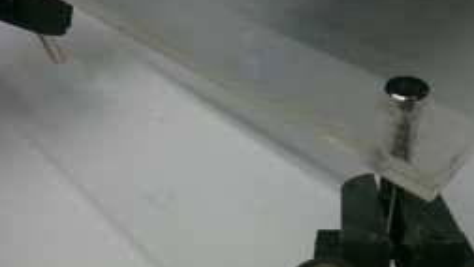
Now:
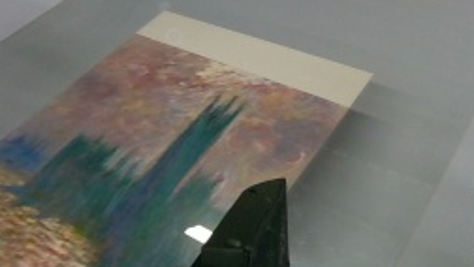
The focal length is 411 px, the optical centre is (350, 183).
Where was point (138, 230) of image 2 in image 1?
out of view
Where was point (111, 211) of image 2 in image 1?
out of view
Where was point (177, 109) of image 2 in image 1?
out of view
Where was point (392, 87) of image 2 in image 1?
out of view
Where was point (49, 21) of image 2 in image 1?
out of view
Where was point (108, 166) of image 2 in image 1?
out of view
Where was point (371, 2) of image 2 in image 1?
out of view
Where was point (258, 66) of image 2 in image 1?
out of view
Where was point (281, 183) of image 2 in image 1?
on the gripper
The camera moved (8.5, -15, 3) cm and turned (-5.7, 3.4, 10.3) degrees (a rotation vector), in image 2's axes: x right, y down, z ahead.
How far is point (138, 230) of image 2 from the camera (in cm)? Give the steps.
Match in image 1: out of view, so can't triangulate
Estimated depth ~ 14.5 cm
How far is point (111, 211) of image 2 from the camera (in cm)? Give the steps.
Match in image 1: out of view, so can't triangulate
Estimated depth ~ 15.1 cm
